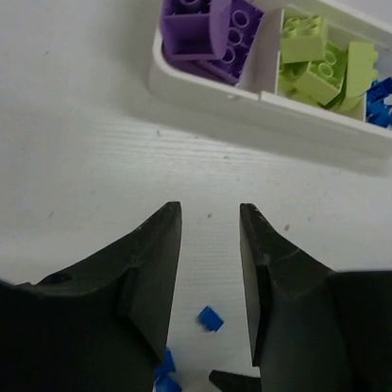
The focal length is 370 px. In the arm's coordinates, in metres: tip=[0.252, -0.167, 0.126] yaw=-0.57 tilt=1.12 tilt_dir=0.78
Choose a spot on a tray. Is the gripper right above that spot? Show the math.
Tray: pixel (208, 99)
Spot straight below the gripper: (150, 224)
Gap right in the image ≈ 0.032 m
Gap up in the image ≈ 0.086 m
Image right, in the arm's axes = (cos(yaw), sin(yaw)) = (cos(-0.57), sin(-0.57)) = (0.842, -0.540)
Image up, in the arm's axes = (-sin(yaw), cos(yaw)) = (0.540, 0.842)
Move = gap right × image right + gap up × image up = 0.032 × (0.842, -0.540) + 0.086 × (0.540, 0.842) = (0.073, 0.055) m
New position = tip + move = (0.252, -0.167) + (0.073, 0.055) = (0.325, -0.112) m
Length of the move = √(0.073² + 0.055²) = 0.091 m
Lined up (within 0.02 m)? 0.091 ≥ 0.02, so no
